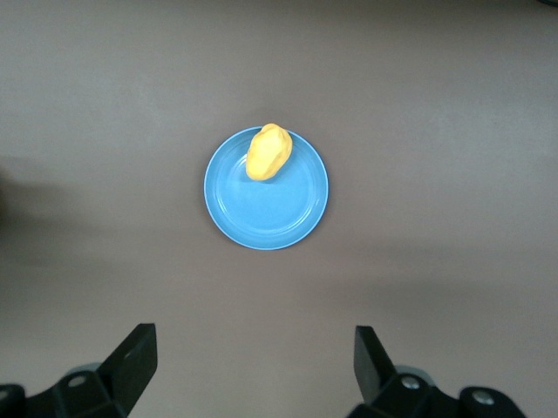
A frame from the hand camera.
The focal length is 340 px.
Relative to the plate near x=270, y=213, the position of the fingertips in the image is lower.
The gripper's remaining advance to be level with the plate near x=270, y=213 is 402 millimeters.
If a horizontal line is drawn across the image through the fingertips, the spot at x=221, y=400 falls below it.
